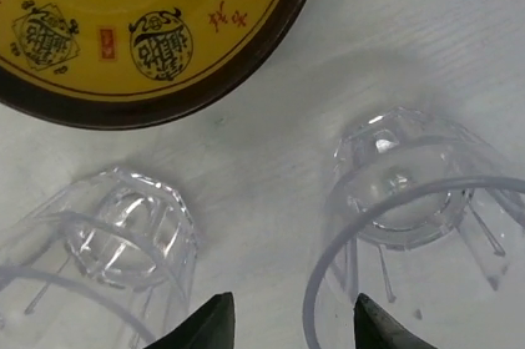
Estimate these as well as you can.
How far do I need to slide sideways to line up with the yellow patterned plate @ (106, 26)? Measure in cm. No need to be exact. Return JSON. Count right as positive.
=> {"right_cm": -6}
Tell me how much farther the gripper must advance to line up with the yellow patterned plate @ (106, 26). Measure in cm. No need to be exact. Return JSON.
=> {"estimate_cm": 8}
